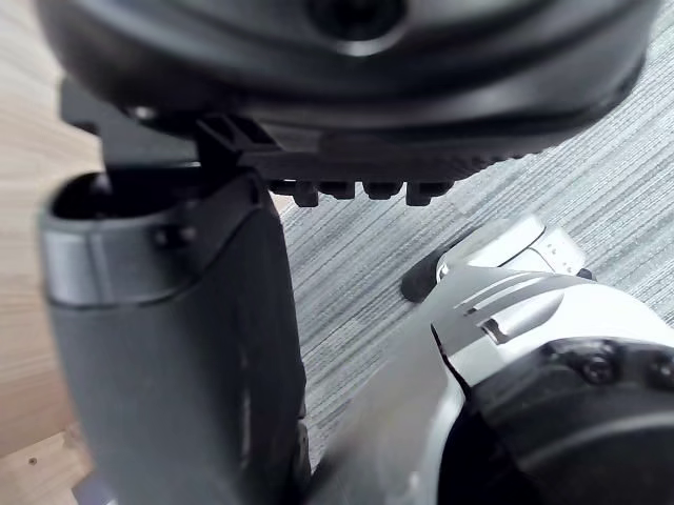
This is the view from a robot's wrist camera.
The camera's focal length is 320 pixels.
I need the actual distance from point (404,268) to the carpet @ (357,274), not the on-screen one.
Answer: Roughly 0.092 m
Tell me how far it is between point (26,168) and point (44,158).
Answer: Roughly 0.015 m
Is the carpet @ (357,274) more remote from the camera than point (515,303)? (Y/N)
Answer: Y
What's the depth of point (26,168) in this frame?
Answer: Roughly 0.243 m
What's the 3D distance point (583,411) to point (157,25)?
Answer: Roughly 0.134 m
